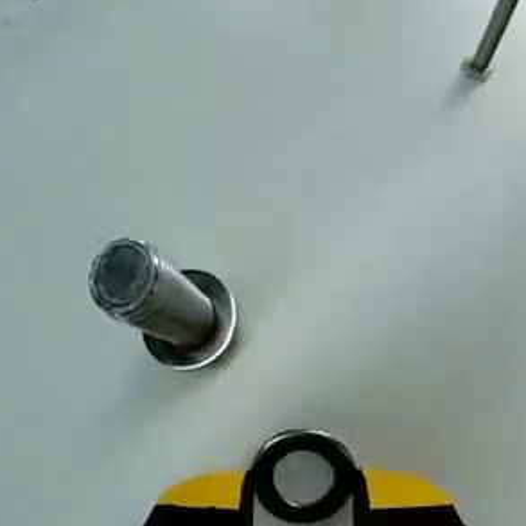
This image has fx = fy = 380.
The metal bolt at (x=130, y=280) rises 67mm from the table.
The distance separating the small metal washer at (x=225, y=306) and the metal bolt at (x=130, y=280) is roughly 53mm.
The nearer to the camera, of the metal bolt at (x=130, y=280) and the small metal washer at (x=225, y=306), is the metal bolt.
